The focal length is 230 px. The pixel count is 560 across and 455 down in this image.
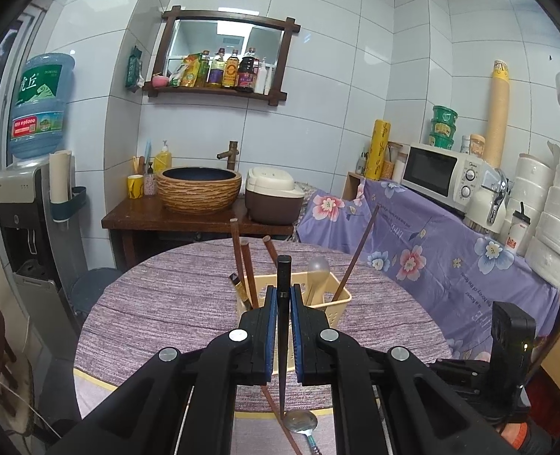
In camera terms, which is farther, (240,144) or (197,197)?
(240,144)

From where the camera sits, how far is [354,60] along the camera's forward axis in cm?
110.9

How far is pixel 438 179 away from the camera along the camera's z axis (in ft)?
2.778

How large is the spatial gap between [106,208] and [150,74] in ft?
2.437

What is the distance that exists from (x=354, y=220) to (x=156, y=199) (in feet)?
3.017

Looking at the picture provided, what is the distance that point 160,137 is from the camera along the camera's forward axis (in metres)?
1.040

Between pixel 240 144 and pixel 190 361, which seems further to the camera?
pixel 240 144

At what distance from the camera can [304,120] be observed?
47.83 inches

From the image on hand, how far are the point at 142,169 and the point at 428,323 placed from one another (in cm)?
134.7

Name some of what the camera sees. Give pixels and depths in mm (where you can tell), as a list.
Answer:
- flower-print cloth (450, 252): 673 mm
- microwave (441, 175): 828 mm
- black chopstick (283, 274): 116 mm
- brown chopstick (290, 438)
- basin (199, 188): 800 mm
- water dispenser (23, 214)

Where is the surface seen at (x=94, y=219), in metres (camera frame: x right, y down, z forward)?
(-0.792, -0.040, 0.733)

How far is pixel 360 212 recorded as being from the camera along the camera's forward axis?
102.7cm

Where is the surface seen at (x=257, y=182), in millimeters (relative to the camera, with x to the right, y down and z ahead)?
(-84, -165, 824)

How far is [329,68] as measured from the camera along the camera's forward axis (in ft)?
3.629

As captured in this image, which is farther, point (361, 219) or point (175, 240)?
point (175, 240)

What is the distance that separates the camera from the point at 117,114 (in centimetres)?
69.6

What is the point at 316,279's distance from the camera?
327 mm

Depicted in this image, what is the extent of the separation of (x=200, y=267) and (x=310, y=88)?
1146 mm
